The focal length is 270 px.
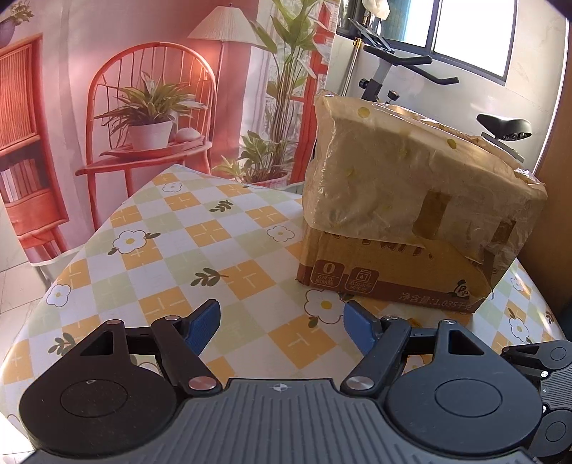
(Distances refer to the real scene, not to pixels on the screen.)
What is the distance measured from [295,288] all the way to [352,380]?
0.279 metres

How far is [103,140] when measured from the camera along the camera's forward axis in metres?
0.605

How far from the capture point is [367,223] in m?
0.268

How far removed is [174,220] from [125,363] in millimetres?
382

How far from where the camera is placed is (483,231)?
248 mm

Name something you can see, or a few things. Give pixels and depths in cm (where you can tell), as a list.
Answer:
- crinkly plastic liner [404, 179]: 23.5 cm
- exercise bike [411, 68]
- red chair [150, 118]: 66.2 cm

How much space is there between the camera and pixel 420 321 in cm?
31.2

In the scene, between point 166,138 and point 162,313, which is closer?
point 162,313

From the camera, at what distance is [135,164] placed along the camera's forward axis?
2.331 ft

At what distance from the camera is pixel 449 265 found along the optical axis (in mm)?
282

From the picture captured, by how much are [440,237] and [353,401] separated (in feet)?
0.858

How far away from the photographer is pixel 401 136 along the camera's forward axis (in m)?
0.213

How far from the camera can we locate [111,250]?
336mm

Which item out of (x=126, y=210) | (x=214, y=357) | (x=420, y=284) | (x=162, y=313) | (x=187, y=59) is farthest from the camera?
(x=187, y=59)

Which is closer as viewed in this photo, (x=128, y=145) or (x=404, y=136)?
(x=404, y=136)

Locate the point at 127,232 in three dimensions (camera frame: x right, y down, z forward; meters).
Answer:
(-0.251, -0.002, 0.372)

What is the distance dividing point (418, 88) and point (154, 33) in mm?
1260

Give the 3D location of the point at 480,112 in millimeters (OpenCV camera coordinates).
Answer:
(925, -576, 927)
